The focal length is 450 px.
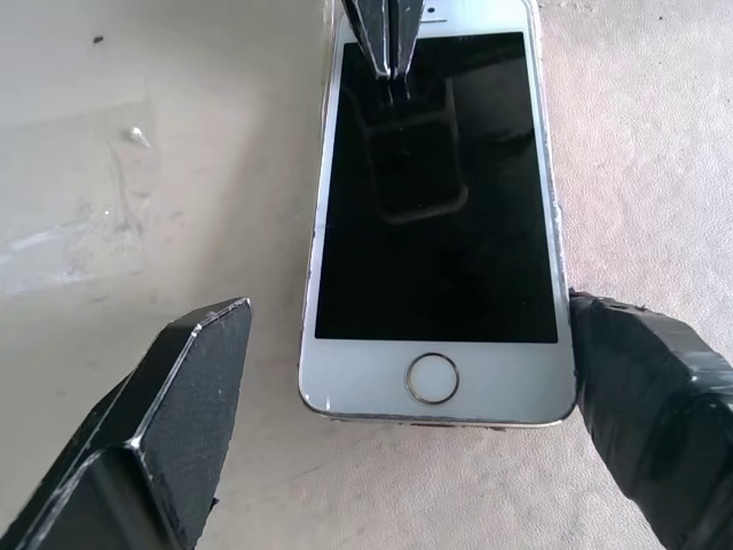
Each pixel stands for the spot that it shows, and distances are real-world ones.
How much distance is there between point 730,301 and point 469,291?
0.225ft

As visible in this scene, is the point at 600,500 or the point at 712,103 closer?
the point at 600,500

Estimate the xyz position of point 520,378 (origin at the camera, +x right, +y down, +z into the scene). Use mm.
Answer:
(32, 21, 91)

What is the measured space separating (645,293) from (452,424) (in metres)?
0.062

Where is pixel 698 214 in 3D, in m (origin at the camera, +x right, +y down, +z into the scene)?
(0.089, -0.016, 0.117)

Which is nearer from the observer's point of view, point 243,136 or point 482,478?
point 482,478

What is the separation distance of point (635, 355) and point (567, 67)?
0.097 metres

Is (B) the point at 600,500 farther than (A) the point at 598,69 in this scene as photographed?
No

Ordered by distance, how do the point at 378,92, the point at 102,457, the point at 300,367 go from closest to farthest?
the point at 102,457 → the point at 300,367 → the point at 378,92

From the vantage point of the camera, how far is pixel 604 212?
0.394 feet

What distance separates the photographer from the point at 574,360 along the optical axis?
0.091 metres

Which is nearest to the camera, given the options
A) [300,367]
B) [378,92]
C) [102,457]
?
[102,457]

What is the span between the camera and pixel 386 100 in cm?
12.1

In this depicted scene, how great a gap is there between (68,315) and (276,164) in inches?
2.98

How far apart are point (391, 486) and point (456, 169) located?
0.077 metres

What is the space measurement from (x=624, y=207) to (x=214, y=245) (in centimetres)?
11.4

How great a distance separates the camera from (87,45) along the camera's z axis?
6.18 inches

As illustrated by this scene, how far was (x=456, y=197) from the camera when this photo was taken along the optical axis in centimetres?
10.3

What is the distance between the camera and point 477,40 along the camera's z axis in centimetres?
12.3

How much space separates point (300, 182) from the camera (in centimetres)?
13.2

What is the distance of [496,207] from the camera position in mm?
103

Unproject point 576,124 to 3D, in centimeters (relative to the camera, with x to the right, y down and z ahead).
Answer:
(6.1, -4.3, 12.8)

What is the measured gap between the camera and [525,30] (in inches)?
4.95
